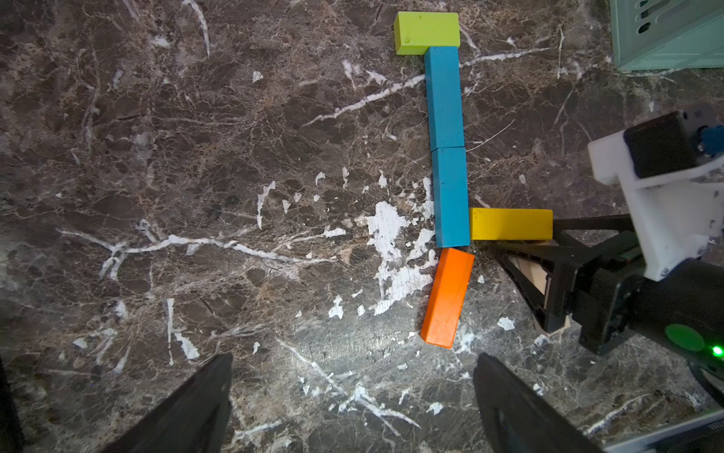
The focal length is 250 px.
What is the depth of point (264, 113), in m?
0.234
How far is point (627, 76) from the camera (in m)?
0.293
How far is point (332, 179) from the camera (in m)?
0.244
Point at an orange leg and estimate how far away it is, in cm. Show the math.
Pixel: (448, 298)
Opposite edges: (430, 293), (463, 302)
Size in pixels = √((463 - 430)² + (302 - 293)²) = 34 px
Physical size ≈ 3.4 cm
Distance = focal length · physical size / size in pixels = 250 · 3.4 / 34 = 25.0 cm
